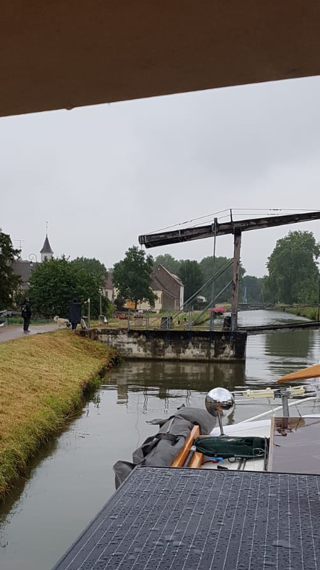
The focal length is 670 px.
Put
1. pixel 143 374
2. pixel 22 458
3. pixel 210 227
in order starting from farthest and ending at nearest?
1. pixel 210 227
2. pixel 143 374
3. pixel 22 458

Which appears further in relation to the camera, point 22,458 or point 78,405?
point 78,405

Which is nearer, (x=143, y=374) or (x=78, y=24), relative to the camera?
(x=78, y=24)

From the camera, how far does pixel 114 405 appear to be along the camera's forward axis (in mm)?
14582

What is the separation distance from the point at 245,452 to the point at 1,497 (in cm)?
295

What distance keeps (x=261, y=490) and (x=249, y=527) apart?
0.52 metres

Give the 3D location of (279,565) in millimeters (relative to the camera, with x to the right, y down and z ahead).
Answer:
(408, 944, 2179)

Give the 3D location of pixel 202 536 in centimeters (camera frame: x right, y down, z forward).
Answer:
(17, 97, 249)

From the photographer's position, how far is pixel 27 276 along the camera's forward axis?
2632 inches

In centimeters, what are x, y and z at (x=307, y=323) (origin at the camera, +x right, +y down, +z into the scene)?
(509, 138, 2347)

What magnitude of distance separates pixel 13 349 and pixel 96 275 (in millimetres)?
24778

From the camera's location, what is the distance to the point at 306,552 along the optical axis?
229 centimetres

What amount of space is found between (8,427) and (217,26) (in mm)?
8575

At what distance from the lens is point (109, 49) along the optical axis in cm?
144

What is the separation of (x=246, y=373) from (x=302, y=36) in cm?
2153

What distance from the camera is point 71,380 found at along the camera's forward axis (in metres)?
15.2

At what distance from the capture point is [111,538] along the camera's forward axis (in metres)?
2.51

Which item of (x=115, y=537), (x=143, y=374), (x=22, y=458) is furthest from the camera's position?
(x=143, y=374)

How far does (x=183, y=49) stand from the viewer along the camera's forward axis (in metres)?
1.45

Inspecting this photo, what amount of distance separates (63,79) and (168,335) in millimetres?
23047

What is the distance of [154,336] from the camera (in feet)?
80.8

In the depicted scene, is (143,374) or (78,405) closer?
(78,405)

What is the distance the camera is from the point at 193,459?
5.67 m
